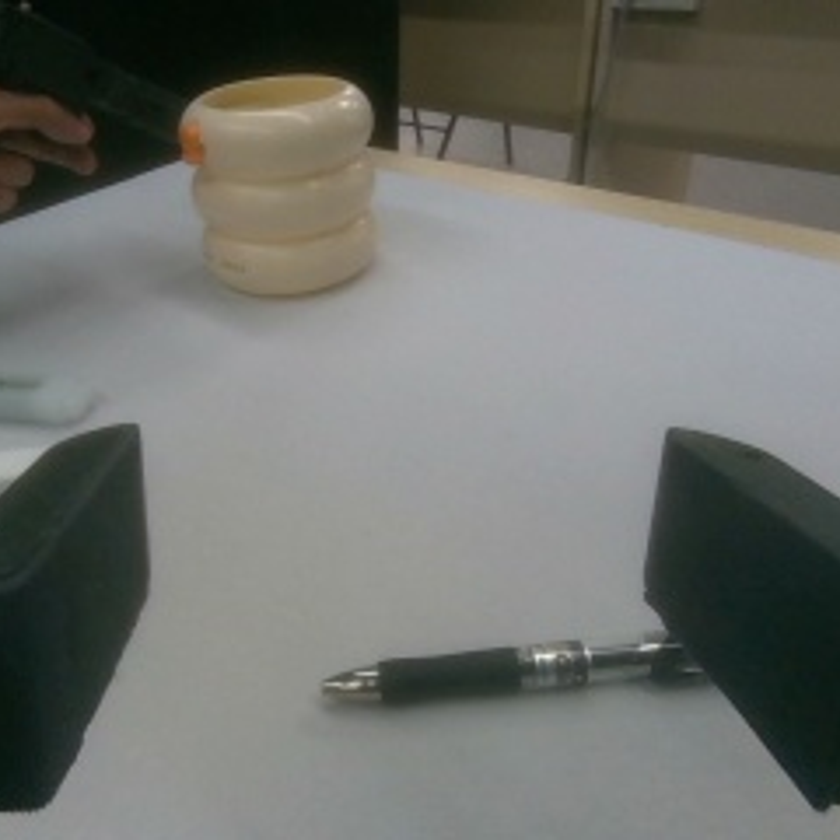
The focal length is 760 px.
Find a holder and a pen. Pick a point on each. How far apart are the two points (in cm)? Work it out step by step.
Holder: pixel (288, 183), depth ≈ 38.6 cm
Pen: pixel (516, 670), depth ≈ 20.7 cm
Offset in the image plane ≈ 20.1 cm
Depth offset = 38.6 - 20.7 = 17.9 cm
Straight-line distance = √(offset in the image plane² + depth offset²) = √(20.1² + 17.9²) = 26.9 cm
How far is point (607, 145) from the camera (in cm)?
174.6
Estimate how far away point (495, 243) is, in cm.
46.6
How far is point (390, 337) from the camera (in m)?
0.38
